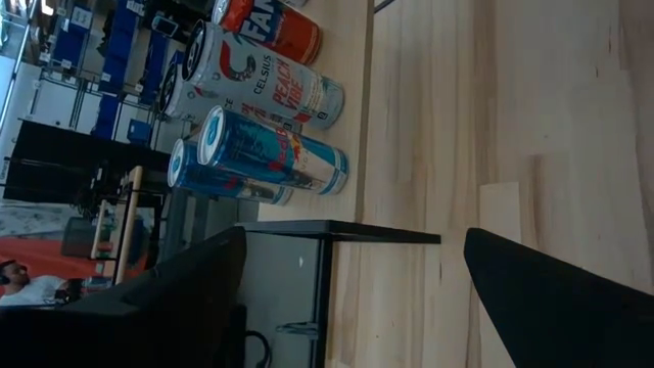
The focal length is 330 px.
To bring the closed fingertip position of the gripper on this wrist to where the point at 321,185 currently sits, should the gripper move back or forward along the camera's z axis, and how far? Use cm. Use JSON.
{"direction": "forward", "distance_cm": 21.1}

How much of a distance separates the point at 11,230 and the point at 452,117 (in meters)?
5.016

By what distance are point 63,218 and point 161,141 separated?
1.451 metres

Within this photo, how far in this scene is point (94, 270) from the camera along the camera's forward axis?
8.249 ft

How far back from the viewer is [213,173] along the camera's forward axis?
1.112ft

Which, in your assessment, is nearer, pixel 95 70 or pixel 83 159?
pixel 95 70

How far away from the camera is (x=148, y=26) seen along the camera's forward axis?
365.0 centimetres

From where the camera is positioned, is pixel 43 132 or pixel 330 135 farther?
pixel 43 132

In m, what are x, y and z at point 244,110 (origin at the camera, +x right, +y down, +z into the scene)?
(-0.080, -0.072, 0.311)

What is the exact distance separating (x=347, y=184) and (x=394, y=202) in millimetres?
157

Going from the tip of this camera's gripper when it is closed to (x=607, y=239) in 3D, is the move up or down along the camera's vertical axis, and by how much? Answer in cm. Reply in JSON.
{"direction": "down", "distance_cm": 2.6}

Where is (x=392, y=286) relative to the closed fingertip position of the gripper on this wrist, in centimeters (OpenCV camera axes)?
(7.5, 11.4, 33.3)

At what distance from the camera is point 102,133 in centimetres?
386.4

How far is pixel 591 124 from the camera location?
0.302 meters

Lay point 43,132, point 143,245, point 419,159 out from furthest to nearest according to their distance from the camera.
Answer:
point 43,132
point 143,245
point 419,159

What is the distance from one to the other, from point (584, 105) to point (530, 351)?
32.4 cm

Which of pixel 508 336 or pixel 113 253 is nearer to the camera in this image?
pixel 508 336

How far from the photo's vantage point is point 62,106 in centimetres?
373.6

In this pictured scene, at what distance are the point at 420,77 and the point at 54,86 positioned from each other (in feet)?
15.158

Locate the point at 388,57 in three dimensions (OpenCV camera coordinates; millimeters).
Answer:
(96, -208, 531)

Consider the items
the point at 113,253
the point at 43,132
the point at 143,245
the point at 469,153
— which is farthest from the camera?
the point at 43,132

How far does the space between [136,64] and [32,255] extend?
7.959 ft

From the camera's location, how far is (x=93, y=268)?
2.530 metres

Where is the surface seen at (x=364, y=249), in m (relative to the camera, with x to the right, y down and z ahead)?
(0.052, 0.094, 0.496)

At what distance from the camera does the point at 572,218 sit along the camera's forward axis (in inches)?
11.81

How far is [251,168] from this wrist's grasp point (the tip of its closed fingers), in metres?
0.184

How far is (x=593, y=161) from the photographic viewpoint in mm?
296
